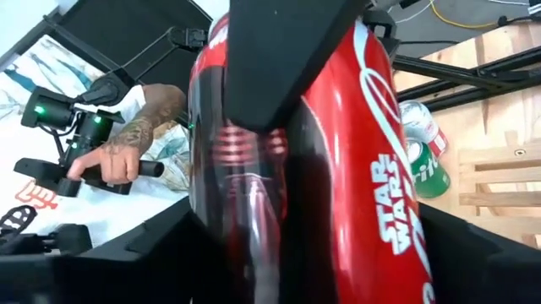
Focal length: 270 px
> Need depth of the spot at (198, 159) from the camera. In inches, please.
The depth is 3 inches.
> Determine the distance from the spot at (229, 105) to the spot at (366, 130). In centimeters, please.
roughly 4 centimeters
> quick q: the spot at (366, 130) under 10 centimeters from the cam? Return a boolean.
true
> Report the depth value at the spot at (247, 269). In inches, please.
Maybe 3 inches.
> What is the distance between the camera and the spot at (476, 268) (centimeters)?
6 centimeters, roughly.
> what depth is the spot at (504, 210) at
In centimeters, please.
Somewhere near 42 centimeters.
